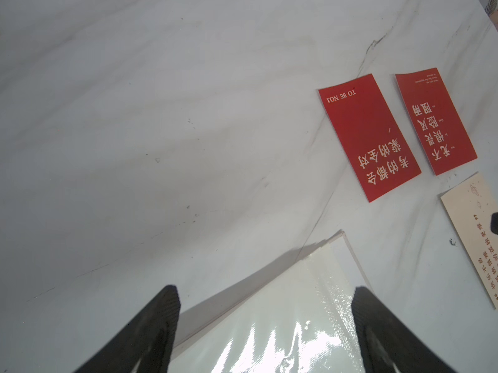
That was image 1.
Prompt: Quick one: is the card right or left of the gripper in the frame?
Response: Right.

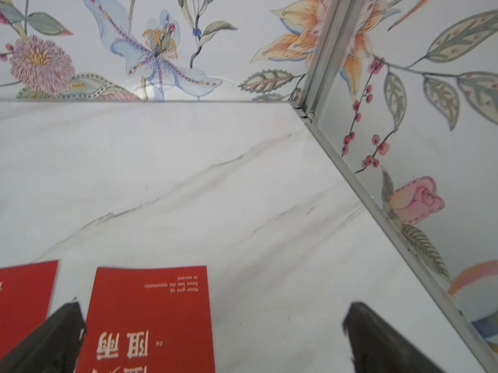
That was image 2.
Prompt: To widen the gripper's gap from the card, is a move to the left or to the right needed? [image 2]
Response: Right.

